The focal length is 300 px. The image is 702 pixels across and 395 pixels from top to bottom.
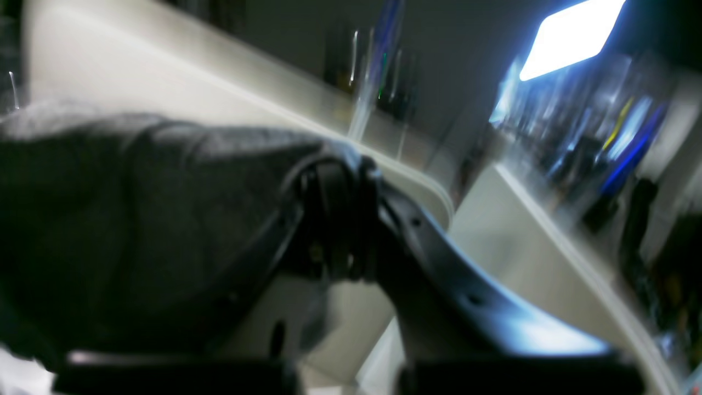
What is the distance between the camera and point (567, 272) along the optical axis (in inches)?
12.62

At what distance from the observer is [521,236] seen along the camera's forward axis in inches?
16.08

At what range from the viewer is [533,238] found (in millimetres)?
387

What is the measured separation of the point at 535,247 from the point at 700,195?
5.384ft

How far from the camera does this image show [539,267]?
356 millimetres

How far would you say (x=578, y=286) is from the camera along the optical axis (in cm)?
30.2

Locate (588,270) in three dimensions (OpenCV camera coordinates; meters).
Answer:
(0.240, 0.073, 0.303)

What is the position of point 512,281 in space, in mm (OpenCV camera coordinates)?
(207, 107, 387)

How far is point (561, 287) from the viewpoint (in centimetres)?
31.9

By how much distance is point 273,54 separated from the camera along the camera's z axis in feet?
4.634

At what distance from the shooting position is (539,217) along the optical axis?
1.298ft

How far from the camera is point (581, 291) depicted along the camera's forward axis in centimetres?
29.8

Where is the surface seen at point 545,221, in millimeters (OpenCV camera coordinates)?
(248, 30, 383)
